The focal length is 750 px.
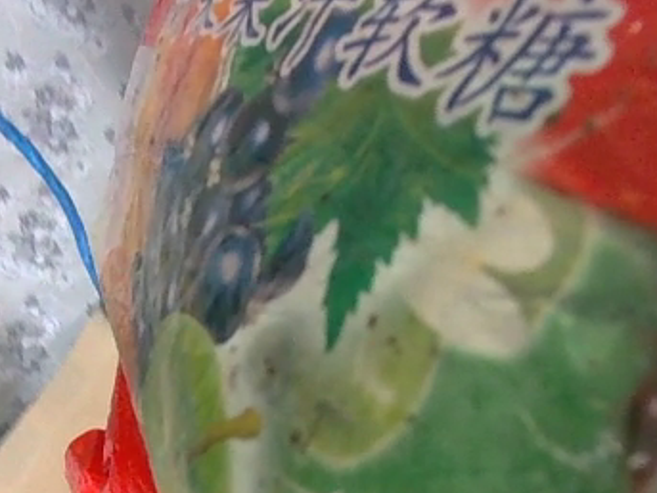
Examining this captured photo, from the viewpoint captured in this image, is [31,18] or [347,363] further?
[31,18]

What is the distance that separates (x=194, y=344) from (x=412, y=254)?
0.022 m

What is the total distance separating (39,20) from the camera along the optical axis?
0.491 metres

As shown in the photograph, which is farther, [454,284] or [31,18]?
[31,18]

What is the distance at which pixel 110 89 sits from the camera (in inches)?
21.42

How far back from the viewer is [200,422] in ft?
0.205

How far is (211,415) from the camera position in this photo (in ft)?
0.202

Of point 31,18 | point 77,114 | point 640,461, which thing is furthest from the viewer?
point 77,114

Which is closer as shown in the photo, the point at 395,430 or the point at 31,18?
the point at 395,430

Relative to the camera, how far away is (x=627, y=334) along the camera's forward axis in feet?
0.164

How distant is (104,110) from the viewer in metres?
0.548

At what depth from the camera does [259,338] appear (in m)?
0.060

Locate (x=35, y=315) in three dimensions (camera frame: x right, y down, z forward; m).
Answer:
(-0.219, 0.052, 0.563)

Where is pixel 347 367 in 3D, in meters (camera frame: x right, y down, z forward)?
(0.001, 0.009, 0.055)

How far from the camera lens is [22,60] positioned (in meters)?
0.491

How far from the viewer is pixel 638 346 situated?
5.0 centimetres

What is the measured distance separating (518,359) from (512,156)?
0.015m

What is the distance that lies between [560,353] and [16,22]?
1.640ft

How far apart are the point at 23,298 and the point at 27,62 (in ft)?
0.554

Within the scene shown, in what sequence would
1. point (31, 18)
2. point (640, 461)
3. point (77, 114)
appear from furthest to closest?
1. point (77, 114)
2. point (31, 18)
3. point (640, 461)

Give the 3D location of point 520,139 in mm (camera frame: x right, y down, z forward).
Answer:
(14, -8, 54)

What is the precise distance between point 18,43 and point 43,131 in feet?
0.197

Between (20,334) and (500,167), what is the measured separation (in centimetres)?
56.4
